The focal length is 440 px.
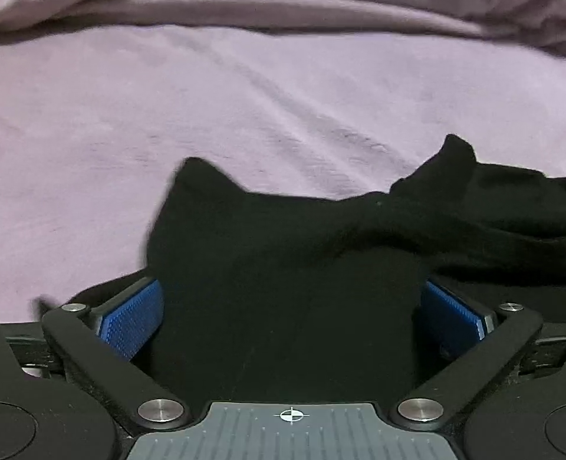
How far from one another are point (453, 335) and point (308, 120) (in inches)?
7.93

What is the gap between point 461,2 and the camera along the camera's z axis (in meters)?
0.373

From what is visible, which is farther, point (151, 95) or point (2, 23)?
point (2, 23)

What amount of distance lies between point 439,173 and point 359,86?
0.133 meters

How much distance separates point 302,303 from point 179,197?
8.8 centimetres

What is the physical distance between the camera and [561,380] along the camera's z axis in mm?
64

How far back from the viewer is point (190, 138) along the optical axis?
0.886ft

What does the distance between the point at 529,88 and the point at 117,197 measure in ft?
1.121

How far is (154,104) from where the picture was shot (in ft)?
0.974

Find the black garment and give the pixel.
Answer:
(407,235)

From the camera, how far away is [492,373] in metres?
0.072

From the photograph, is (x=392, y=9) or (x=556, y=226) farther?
(x=392, y=9)

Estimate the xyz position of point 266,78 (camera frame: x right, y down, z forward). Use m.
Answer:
(-0.013, -0.115, 0.322)

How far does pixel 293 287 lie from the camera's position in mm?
173

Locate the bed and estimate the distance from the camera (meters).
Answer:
(53, 152), 0.256 meters

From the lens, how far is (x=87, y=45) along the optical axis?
37.1 centimetres

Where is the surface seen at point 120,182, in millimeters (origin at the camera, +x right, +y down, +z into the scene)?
(-93, -26, 240)

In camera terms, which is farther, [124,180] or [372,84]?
[372,84]

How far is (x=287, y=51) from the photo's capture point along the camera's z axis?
36.1cm
